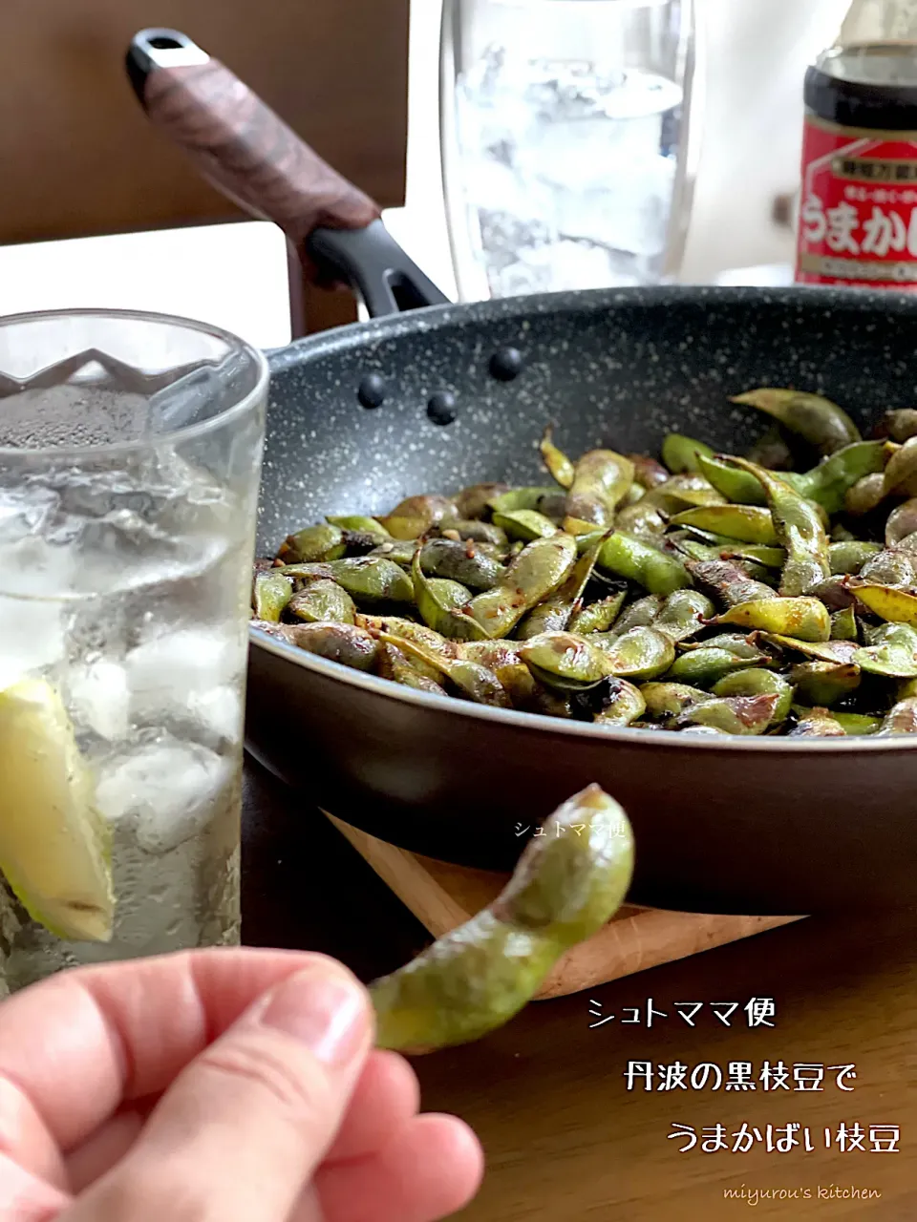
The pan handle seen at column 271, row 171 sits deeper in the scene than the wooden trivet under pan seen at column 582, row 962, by 27cm.
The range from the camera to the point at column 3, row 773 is 46cm.
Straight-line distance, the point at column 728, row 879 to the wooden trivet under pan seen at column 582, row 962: 5cm.
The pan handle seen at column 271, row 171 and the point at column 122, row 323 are 33cm apart.
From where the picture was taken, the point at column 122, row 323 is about 50cm away.
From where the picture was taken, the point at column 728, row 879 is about 51cm away.
